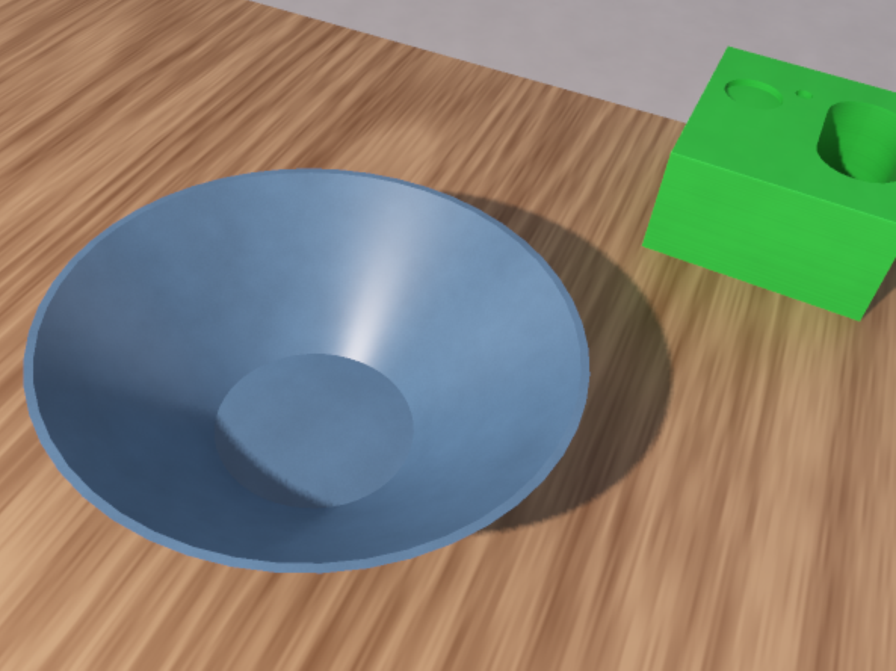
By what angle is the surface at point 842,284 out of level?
About 90 degrees
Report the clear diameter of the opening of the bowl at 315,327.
About 0.235 m
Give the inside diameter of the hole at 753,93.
About 0.037 m
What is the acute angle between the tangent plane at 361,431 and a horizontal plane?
About 0 degrees
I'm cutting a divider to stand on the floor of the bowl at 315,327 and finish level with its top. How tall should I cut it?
About 0.067 m
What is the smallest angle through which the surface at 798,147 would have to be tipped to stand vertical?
About 90 degrees
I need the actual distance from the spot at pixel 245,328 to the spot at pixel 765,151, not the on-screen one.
About 0.315 m
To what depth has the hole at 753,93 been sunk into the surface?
About 0.005 m
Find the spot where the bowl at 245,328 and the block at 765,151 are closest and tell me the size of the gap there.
About 0.127 m
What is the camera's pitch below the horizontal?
About 44 degrees
